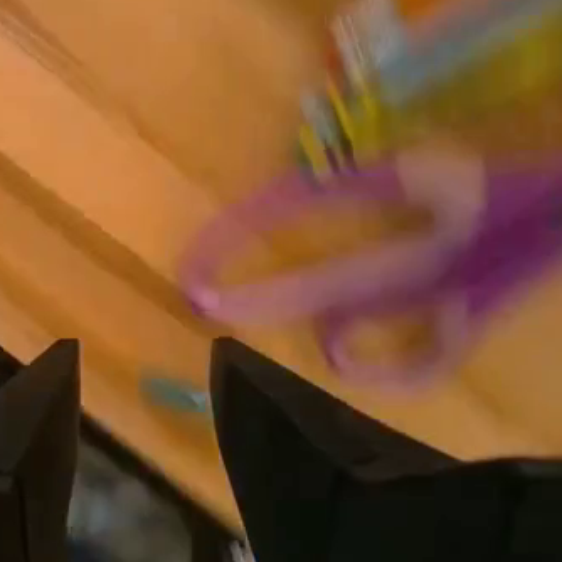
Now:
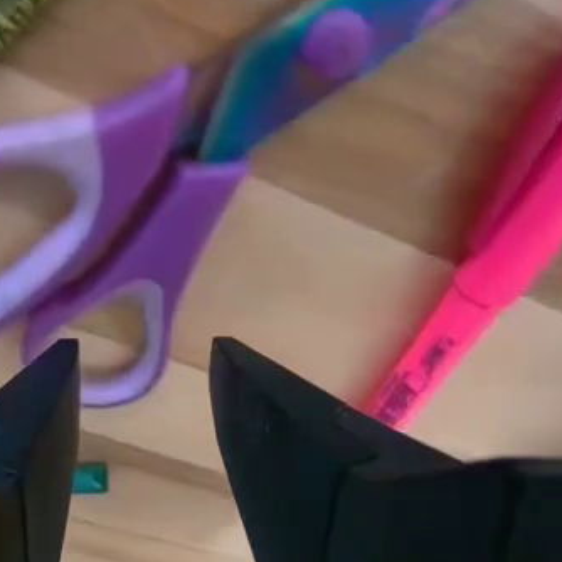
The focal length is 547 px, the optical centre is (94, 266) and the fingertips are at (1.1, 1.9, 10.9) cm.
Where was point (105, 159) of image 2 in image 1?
[490, 197]
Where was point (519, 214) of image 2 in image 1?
out of view
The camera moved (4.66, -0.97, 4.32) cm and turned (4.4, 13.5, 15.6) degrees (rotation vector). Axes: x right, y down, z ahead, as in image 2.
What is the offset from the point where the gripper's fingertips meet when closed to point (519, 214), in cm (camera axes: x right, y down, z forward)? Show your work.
Match in image 1: out of view, so can't triangulate
Estimated depth: about 10.3 cm
Right of the camera = (x - centre x) * depth / focal length = (519 - 94) * 10.3 / 547 = 8.0 cm
Down from the camera = (y - centre y) * depth / focal length = (214 - 266) * 10.3 / 547 = -1.0 cm
From the fingertips = (right, down, depth) - fingertips = (8.0, -1.0, 10.3) - (1.1, 1.9, 10.9) = (6.9, -2.9, -0.6) cm
Would the fingertips close on that exact spot? no
